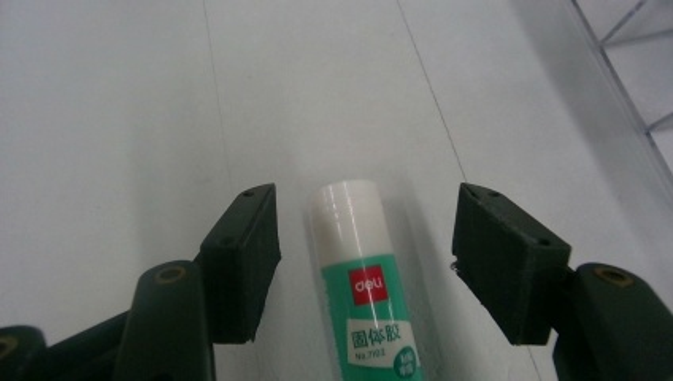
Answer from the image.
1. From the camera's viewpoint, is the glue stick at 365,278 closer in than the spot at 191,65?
Yes.
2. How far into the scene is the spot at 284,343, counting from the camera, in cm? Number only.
12.3
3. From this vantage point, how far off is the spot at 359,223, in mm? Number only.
108
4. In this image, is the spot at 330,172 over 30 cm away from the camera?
No.
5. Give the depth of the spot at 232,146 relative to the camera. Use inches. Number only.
5.8
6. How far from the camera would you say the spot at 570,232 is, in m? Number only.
0.128
